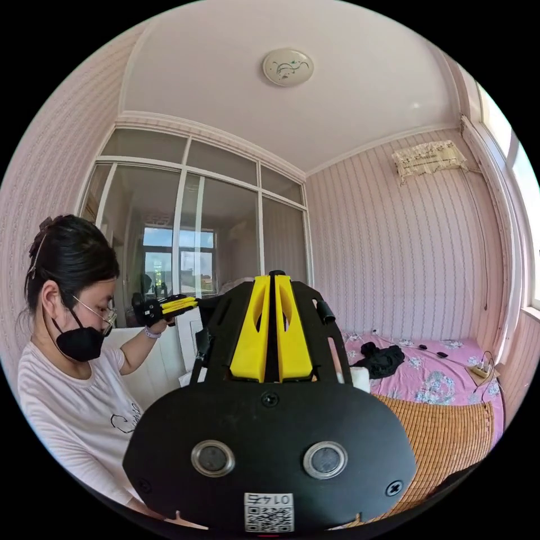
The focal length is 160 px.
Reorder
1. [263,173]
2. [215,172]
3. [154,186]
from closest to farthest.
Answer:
[154,186]
[215,172]
[263,173]

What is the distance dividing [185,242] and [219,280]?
52.7 cm

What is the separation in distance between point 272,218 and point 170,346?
6.459 ft

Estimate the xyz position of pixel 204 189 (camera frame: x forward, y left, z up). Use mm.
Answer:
(1442, 701, 923)

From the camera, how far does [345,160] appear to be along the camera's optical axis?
6.470ft

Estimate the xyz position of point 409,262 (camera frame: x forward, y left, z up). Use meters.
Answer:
(1.549, -1.757, 0.182)

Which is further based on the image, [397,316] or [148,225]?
[397,316]

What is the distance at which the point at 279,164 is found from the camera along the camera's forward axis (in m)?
2.04

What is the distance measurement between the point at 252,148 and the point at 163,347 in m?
2.54

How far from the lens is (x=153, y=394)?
1113 millimetres

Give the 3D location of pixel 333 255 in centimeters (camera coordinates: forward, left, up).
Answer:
(232.4, -97.7, 32.6)

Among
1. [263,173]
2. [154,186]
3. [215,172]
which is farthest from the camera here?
[263,173]

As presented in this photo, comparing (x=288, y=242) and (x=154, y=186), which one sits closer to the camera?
(x=154, y=186)

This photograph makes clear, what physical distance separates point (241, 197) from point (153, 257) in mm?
1192

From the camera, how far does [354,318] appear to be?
83.28 inches

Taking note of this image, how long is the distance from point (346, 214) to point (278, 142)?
142.2 centimetres

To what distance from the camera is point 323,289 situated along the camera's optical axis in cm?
245.7

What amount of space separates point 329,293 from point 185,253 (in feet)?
6.84

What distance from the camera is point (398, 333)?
64.51 inches

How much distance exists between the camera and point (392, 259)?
1.71 metres

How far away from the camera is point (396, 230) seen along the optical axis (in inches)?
64.28

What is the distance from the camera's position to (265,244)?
2.04 metres
